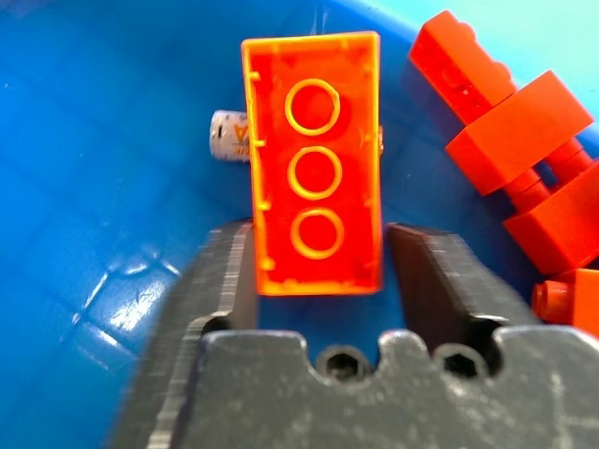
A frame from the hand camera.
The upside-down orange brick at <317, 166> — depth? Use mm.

93

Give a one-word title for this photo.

Bricks

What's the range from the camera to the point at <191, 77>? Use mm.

120

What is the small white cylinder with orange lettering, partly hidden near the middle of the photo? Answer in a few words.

Probably a small battery

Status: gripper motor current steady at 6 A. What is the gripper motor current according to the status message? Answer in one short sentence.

The gripper motor current is 6 A.

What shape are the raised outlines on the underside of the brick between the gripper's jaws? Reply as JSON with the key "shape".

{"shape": "circle"}

